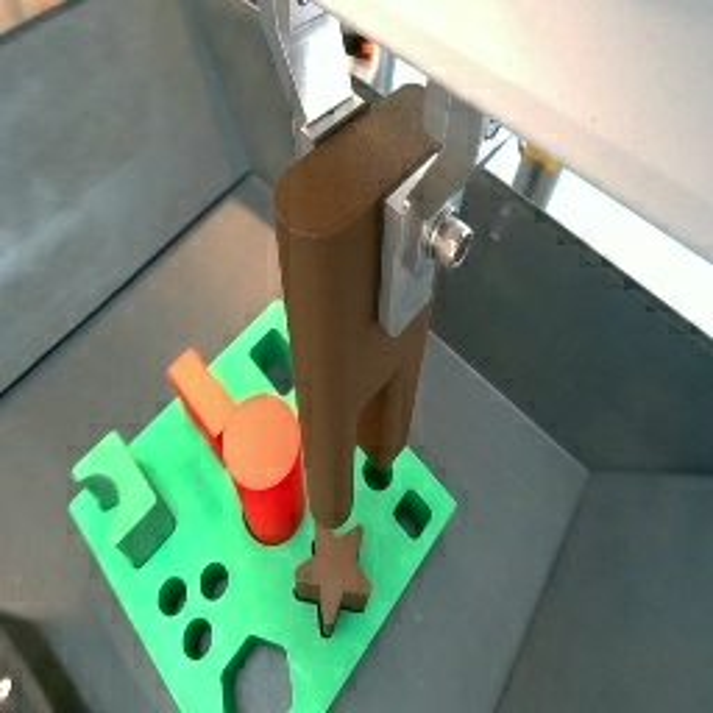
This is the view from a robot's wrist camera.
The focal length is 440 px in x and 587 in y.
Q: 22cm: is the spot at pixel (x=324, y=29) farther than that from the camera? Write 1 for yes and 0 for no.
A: 0
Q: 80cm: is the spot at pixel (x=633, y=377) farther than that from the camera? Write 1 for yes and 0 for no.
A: 0
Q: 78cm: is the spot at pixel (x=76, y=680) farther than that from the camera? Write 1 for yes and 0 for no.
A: 0
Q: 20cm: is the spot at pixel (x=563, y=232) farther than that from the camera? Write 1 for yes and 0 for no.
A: 1
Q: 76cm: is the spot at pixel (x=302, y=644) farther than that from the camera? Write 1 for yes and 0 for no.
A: 0
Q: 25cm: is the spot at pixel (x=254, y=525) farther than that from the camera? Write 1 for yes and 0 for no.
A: 1
